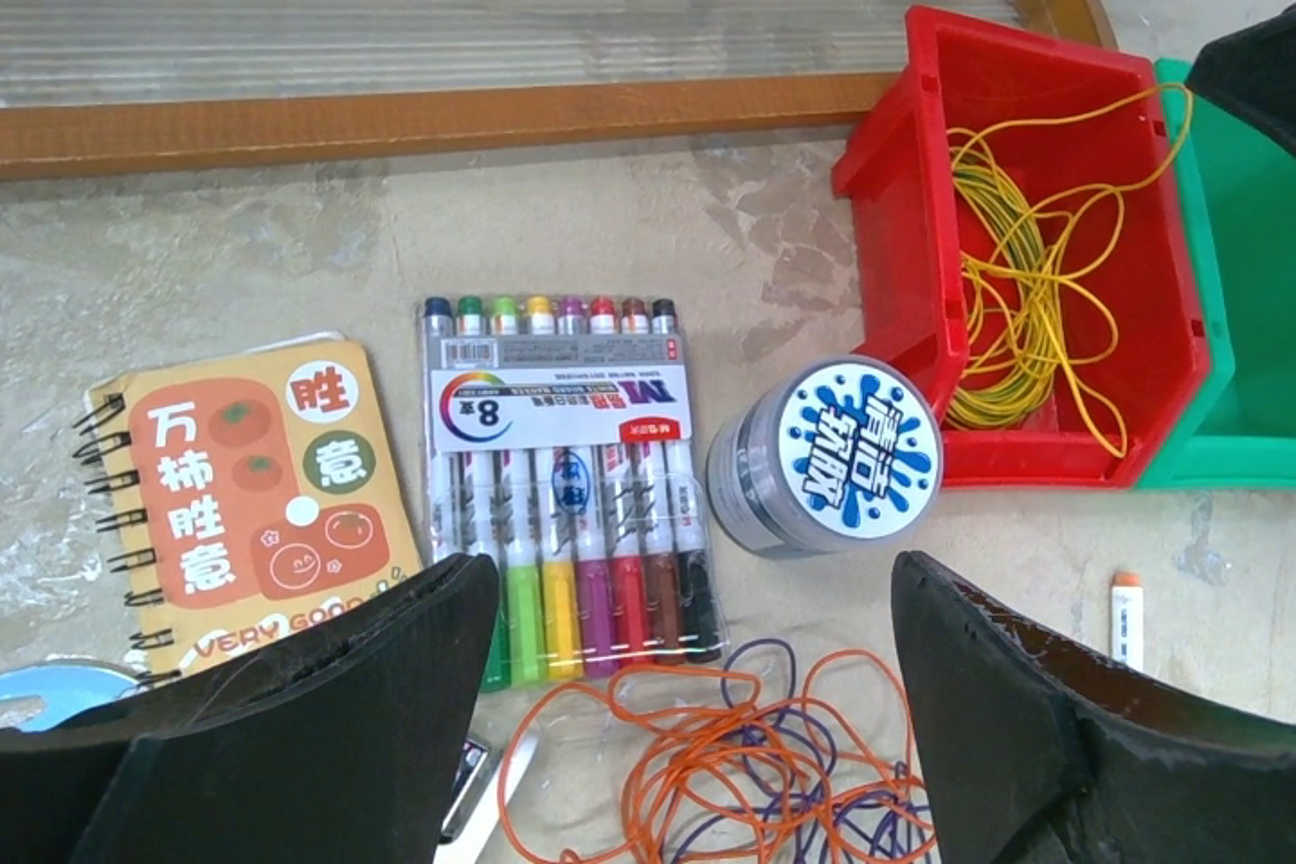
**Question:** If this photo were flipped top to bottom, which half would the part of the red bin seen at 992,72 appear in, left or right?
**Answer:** right

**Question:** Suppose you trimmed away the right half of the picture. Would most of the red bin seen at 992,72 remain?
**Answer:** no

